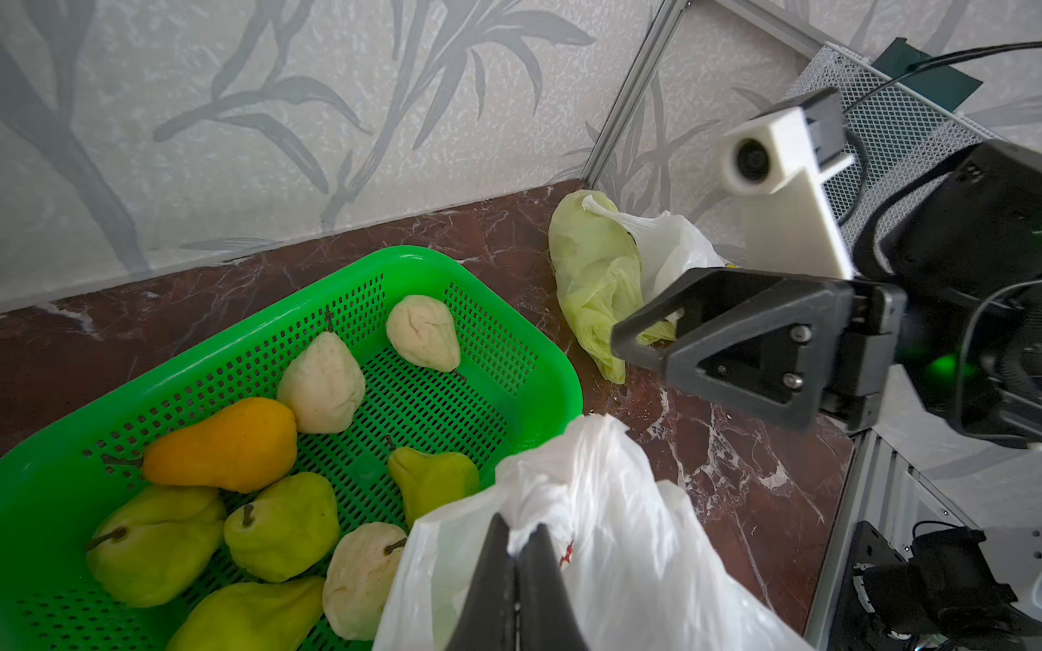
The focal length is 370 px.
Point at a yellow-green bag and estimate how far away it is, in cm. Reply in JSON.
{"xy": [595, 256], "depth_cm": 54.3}
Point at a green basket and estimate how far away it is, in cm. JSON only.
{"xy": [490, 410], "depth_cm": 42.9}
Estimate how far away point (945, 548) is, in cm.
38.0
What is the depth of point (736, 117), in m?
0.664
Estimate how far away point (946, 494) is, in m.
0.620
